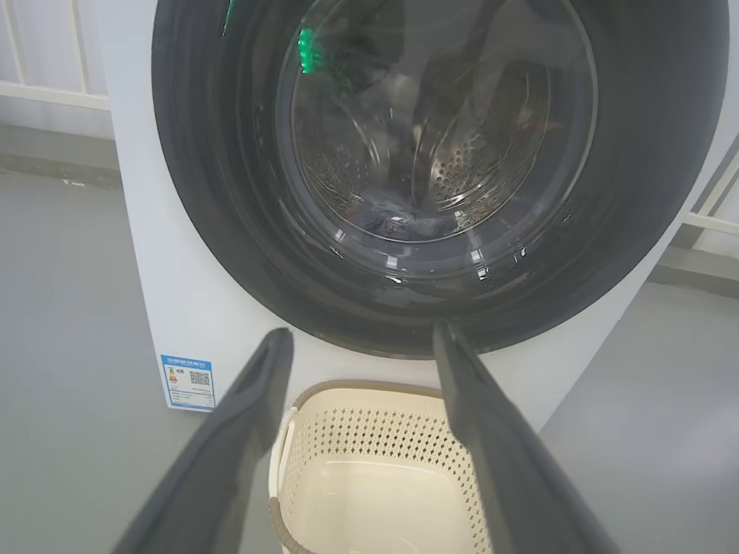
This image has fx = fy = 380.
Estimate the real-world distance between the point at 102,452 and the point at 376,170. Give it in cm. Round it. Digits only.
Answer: 54
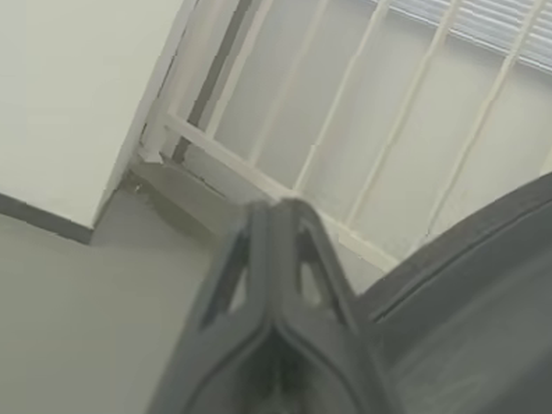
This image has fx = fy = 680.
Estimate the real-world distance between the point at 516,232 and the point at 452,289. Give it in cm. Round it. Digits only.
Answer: 3
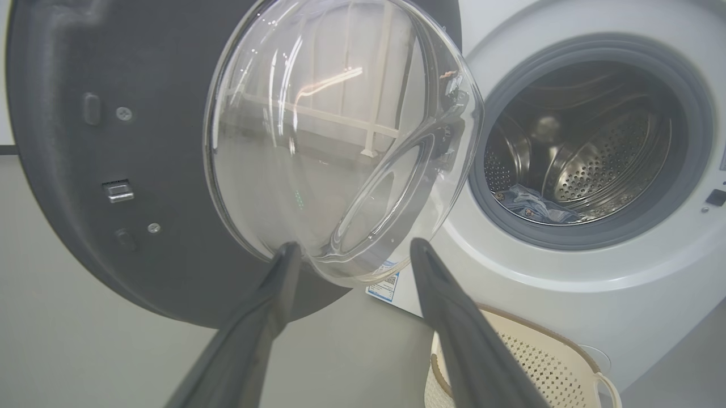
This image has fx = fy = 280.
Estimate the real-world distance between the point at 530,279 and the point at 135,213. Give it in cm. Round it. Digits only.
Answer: 61
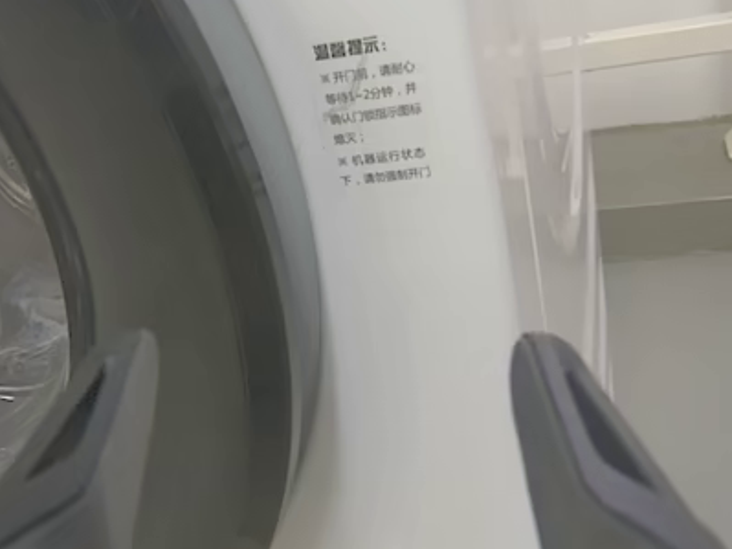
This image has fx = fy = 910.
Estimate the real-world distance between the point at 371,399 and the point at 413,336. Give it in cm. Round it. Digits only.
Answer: 3
